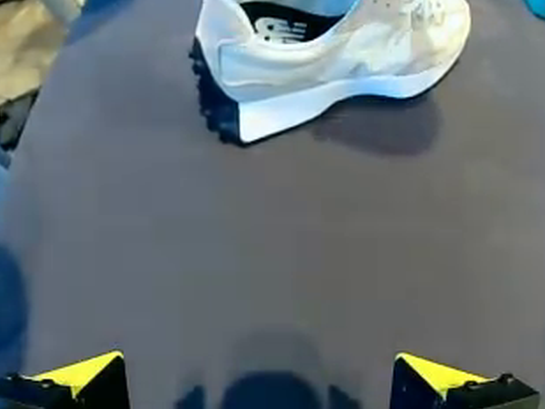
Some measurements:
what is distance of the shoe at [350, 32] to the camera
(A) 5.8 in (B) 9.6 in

B

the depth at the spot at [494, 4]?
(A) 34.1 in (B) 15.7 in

B

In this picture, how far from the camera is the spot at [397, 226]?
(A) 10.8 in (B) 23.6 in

A

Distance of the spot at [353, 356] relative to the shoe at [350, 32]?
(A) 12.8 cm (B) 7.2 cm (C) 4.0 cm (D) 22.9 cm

D

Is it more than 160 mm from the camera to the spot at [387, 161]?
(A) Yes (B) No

A

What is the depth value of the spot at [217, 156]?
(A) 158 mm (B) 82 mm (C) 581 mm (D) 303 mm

D

